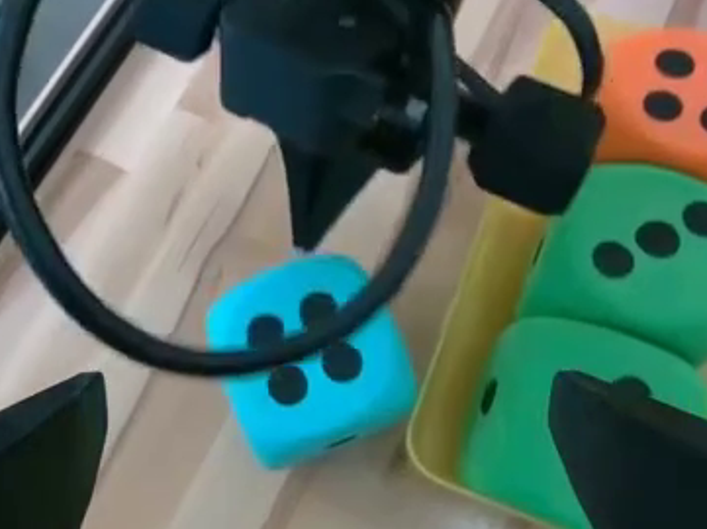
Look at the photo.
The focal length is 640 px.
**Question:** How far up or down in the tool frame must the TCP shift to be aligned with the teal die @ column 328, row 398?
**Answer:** 82 mm down

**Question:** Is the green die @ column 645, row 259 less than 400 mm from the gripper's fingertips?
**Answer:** Yes

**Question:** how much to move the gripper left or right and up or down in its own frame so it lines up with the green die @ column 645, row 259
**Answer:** 147 mm right; 26 mm down

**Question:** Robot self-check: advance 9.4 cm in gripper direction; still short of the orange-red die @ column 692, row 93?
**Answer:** Yes

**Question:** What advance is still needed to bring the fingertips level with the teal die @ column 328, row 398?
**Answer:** 139 mm

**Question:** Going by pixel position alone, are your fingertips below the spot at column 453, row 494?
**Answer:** No

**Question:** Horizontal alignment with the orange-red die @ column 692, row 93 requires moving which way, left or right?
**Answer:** Right

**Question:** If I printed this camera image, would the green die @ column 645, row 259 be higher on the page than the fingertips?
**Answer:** Yes

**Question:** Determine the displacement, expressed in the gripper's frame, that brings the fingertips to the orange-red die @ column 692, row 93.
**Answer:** 182 mm right; 40 mm up; 206 mm forward

